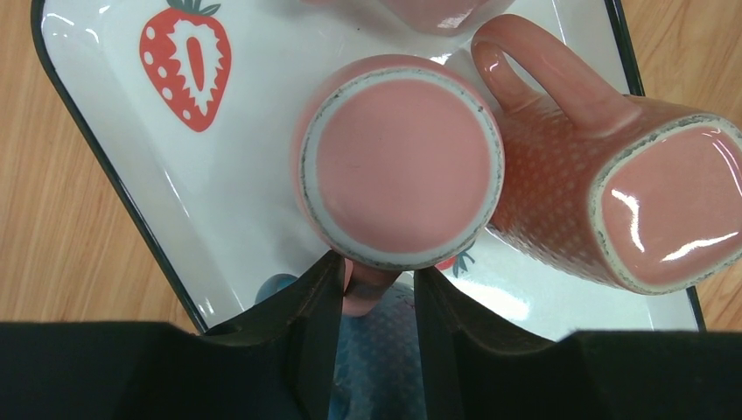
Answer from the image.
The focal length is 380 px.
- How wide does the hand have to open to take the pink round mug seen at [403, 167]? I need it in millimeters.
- about 58 millimeters
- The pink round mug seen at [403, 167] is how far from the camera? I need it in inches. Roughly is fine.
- about 4 inches
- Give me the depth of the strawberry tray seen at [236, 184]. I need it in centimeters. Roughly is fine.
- about 21 centimeters
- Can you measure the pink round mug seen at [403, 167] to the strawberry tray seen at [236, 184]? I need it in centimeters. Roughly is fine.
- about 13 centimeters
